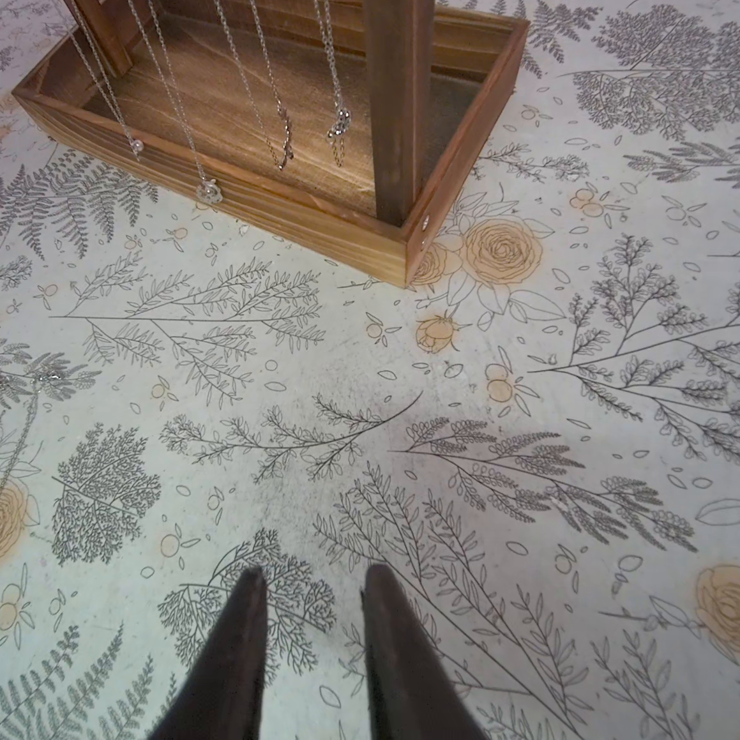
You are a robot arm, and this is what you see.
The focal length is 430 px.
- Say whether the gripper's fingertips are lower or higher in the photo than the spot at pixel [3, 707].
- higher
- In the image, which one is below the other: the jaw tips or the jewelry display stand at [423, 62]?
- the jaw tips
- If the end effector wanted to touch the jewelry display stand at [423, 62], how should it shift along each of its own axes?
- right: 3.9 centimeters; up: 10.5 centimeters; forward: 11.8 centimeters
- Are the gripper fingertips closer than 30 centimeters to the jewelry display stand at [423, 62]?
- yes
